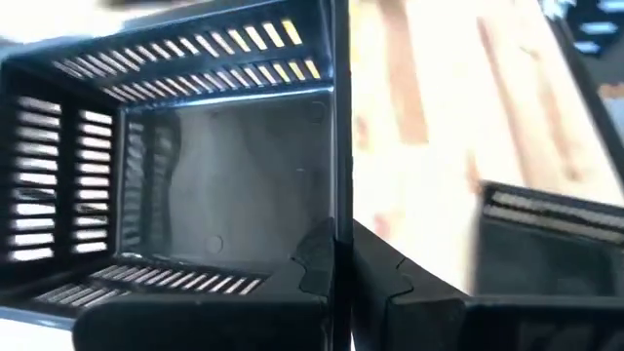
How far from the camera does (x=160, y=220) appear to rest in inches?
7.87

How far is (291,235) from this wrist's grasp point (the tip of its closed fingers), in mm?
69

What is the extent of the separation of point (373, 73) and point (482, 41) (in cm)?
15.5

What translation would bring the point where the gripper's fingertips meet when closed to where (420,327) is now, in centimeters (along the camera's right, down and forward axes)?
(0.6, 0.3, -6.2)

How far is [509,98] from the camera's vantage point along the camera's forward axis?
37.9 centimetres

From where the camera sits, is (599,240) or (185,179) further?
(599,240)

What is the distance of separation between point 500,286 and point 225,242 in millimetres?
259

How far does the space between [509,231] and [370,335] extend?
0.303 metres

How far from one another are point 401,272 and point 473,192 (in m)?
0.306

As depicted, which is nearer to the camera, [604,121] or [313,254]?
[313,254]

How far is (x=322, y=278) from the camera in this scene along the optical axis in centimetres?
6.4

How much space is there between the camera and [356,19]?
0.464 metres

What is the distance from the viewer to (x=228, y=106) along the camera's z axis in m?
0.199

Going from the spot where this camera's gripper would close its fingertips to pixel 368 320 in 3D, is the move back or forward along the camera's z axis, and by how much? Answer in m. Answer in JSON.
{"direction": "back", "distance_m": 0.037}

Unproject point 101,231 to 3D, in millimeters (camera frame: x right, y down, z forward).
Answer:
(-139, 35, 204)

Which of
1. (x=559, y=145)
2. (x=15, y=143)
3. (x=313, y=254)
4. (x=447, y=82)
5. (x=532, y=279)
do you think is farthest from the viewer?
(x=447, y=82)

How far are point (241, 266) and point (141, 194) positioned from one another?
0.287 ft

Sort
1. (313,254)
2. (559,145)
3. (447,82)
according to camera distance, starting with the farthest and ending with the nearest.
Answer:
(447,82) → (559,145) → (313,254)

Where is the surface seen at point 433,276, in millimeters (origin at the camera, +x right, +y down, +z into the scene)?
(25, 21, 66)

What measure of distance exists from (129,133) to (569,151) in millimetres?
429

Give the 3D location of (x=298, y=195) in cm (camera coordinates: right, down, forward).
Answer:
(-0.9, 1.0, 17.6)

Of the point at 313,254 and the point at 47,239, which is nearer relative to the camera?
the point at 313,254

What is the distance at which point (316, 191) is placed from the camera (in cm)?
17.6

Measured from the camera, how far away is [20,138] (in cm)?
18.0

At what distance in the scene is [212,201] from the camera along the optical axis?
0.625 feet

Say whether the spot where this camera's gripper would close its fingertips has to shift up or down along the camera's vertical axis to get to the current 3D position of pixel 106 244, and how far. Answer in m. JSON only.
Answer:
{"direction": "down", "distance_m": 0.024}

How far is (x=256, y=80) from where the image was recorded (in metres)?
0.181
